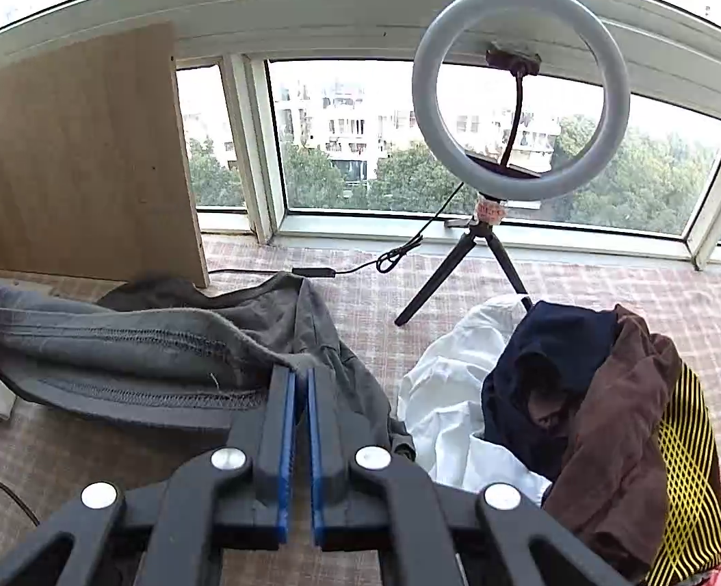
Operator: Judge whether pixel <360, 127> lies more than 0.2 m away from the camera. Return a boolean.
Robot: True
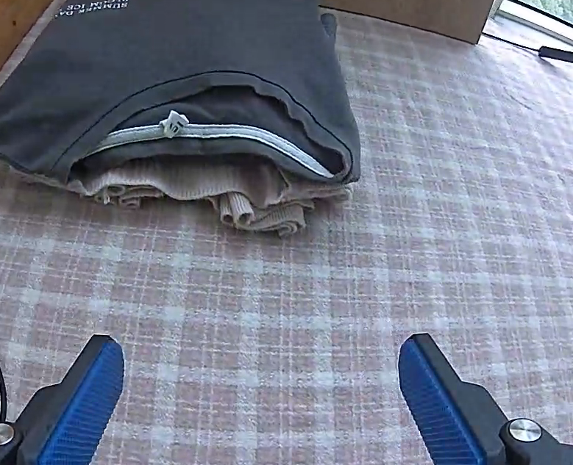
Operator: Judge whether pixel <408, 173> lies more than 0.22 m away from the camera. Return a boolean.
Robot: True
